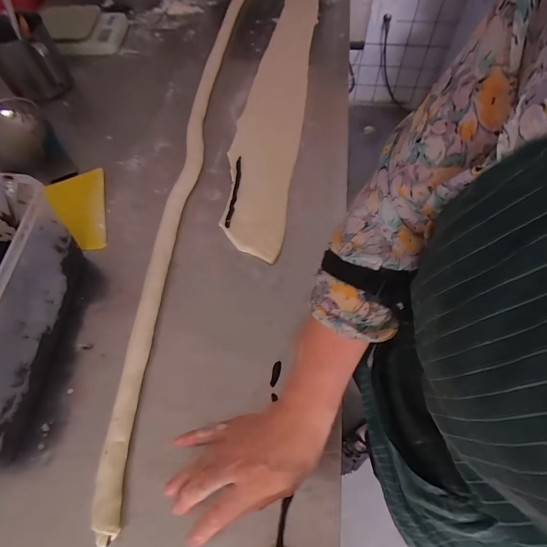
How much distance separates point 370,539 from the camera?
924 mm

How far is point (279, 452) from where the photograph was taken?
326 mm

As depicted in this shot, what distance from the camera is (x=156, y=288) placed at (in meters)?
0.465

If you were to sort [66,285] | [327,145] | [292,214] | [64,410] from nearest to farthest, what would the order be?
[64,410] < [66,285] < [292,214] < [327,145]

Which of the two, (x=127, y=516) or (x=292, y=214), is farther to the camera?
(x=292, y=214)

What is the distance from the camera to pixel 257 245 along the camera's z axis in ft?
1.658

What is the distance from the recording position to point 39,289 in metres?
0.408

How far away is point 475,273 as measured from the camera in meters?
0.185

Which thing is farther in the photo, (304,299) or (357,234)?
(304,299)

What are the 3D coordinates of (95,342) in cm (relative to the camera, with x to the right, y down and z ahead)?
(-23.2, 9.0, 45.2)

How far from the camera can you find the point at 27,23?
0.670 meters

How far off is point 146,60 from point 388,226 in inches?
30.67

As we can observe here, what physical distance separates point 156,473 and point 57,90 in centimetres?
72.8

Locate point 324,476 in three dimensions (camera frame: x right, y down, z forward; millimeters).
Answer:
(54, 215, 367)

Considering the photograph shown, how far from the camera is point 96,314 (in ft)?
1.554

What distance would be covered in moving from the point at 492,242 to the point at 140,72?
2.716 feet

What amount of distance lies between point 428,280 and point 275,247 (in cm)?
29.9

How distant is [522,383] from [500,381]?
0.011 m

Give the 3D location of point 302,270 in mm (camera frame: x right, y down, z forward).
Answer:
(41, -5, 481)

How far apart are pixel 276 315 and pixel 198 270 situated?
5.13 inches

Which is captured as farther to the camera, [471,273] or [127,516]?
[127,516]

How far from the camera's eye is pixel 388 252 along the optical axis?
11.38 inches

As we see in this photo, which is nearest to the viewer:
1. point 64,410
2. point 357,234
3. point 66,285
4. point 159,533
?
point 357,234
